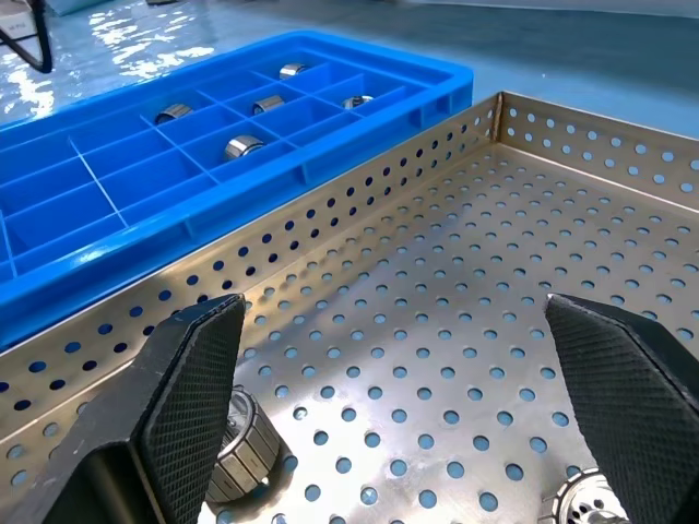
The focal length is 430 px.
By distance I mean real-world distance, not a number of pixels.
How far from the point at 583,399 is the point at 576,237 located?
0.187 meters

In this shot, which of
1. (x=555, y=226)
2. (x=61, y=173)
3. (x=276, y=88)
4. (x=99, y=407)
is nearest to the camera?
(x=99, y=407)

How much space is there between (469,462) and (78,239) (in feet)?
0.785

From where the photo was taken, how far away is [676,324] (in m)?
0.197

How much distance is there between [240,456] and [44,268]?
0.132 m

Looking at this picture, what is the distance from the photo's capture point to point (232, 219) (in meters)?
0.232

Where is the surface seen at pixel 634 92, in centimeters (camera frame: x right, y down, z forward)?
(26.8, -15.5, 39.2)

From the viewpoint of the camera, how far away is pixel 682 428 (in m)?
0.061

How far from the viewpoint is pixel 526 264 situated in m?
0.236

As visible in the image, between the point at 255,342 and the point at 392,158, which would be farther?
the point at 392,158

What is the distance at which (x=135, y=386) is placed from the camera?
2.53 inches

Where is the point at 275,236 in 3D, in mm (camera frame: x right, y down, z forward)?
(-38, -14, 244)

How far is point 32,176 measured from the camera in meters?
0.305

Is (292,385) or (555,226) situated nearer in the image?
(292,385)

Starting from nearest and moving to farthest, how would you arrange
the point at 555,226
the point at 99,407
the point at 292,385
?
the point at 99,407
the point at 292,385
the point at 555,226

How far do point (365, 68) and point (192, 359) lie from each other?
0.394 m

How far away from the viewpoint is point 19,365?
0.603 feet

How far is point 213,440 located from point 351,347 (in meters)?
0.134

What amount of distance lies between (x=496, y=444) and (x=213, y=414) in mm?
128

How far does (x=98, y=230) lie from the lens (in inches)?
10.14

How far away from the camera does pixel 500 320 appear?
210 millimetres

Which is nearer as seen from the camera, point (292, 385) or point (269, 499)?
point (269, 499)

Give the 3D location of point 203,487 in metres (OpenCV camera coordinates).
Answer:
(-0.024, 0.040, 0.075)
